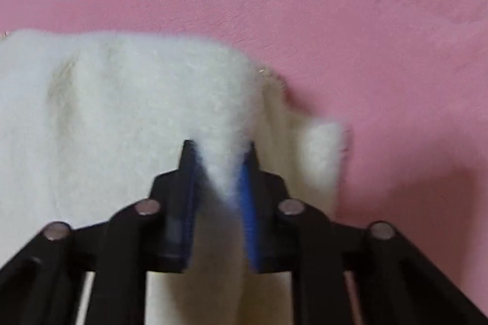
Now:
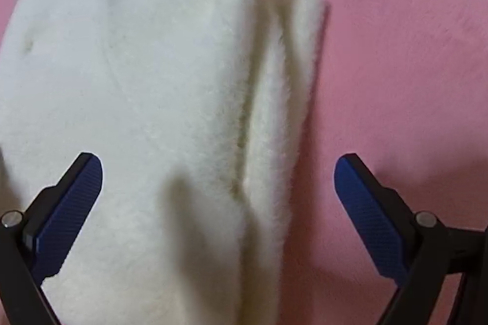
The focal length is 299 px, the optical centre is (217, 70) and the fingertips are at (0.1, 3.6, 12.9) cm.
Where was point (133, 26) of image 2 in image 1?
[90, 173]
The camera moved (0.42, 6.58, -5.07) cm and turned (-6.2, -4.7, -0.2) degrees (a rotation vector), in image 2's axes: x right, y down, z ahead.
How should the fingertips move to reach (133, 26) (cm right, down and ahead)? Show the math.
Match in image 1: (90, 173)
Lens distortion: too large to triangulate
Depth by eye ≈ 19.1 cm
Right of the camera ≈ -5.5 cm
Down from the camera ≈ -2.9 cm
From the fingertips = (right, down, depth) - fingertips = (-5.5, -2.9, 19.1) - (0.1, 3.6, 12.9) = (-5.6, -6.5, 6.2) cm
Between the fingers? no
